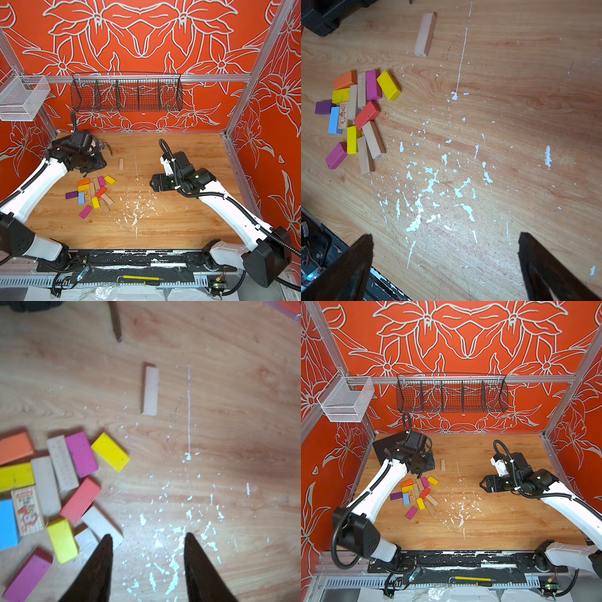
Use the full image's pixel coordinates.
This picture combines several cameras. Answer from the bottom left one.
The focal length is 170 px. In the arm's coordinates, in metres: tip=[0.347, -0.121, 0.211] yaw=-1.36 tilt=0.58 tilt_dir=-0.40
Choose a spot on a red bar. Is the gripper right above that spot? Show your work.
Red bar: at (80, 500)
Going straight down, the gripper lands at: (106, 479)
Offset right in the picture ≈ -0.040 m
Offset up in the picture ≈ -0.025 m
Picture right, in the arm's axes = (cos(yaw), sin(yaw)) = (cos(-1.36), sin(-1.36)) = (0.209, -0.978)
Picture up, in the arm's axes = (-sin(yaw), cos(yaw)) = (0.978, 0.209)
Move = offset right × picture right + offset up × picture up = -0.040 × (0.209, -0.978) + (-0.025) × (0.978, 0.209) = (-0.033, 0.034) m
New position = tip + move = (0.347, -0.121) + (-0.033, 0.034) = (0.314, -0.087) m
Distance to move = √((-0.033)² + 0.034²) = 0.047 m
Lined up (within 0.02 m)? 0.047 ≥ 0.02, so no
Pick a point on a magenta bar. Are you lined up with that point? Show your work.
Magenta bar: at (81, 454)
Going straight down, the gripper lands at: (106, 479)
Offset right in the picture ≈ -0.038 m
Offset up in the picture ≈ 0.040 m
Picture right, in the arm's axes = (cos(yaw), sin(yaw)) = (cos(-1.36), sin(-1.36)) = (0.209, -0.978)
Picture up, in the arm's axes = (-sin(yaw), cos(yaw)) = (0.978, 0.209)
Move = offset right × picture right + offset up × picture up = -0.038 × (0.209, -0.978) + 0.040 × (0.978, 0.209) = (0.031, 0.046) m
New position = tip + move = (0.347, -0.121) + (0.031, 0.046) = (0.378, -0.075) m
Distance to move = √(0.031² + 0.046²) = 0.055 m
Lined up (within 0.02 m)? 0.055 ≥ 0.02, so no
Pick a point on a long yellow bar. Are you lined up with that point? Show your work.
Long yellow bar: at (5, 478)
Going straight down, the gripper lands at: (106, 479)
Offset right in the picture ≈ -0.131 m
Offset up in the picture ≈ 0.012 m
Picture right, in the arm's axes = (cos(yaw), sin(yaw)) = (cos(-1.36), sin(-1.36)) = (0.209, -0.978)
Picture up, in the arm's axes = (-sin(yaw), cos(yaw)) = (0.978, 0.209)
Move = offset right × picture right + offset up × picture up = -0.131 × (0.209, -0.978) + 0.012 × (0.978, 0.209) = (-0.016, 0.131) m
New position = tip + move = (0.347, -0.121) + (-0.016, 0.131) = (0.331, 0.010) m
Distance to move = √((-0.016)² + 0.131²) = 0.132 m
Lined up (within 0.02 m)? 0.132 ≥ 0.02, so no
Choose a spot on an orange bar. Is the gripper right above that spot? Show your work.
Orange bar: at (3, 449)
Going straight down, the gripper lands at: (106, 479)
Offset right in the picture ≈ -0.134 m
Offset up in the picture ≈ 0.047 m
Picture right, in the arm's axes = (cos(yaw), sin(yaw)) = (cos(-1.36), sin(-1.36)) = (0.209, -0.978)
Picture up, in the arm's axes = (-sin(yaw), cos(yaw)) = (0.978, 0.209)
Move = offset right × picture right + offset up × picture up = -0.134 × (0.209, -0.978) + 0.047 × (0.978, 0.209) = (0.018, 0.141) m
New position = tip + move = (0.347, -0.121) + (0.018, 0.141) = (0.365, 0.020) m
Distance to move = √(0.018² + 0.141²) = 0.142 m
Lined up (within 0.02 m)? 0.142 ≥ 0.02, so no
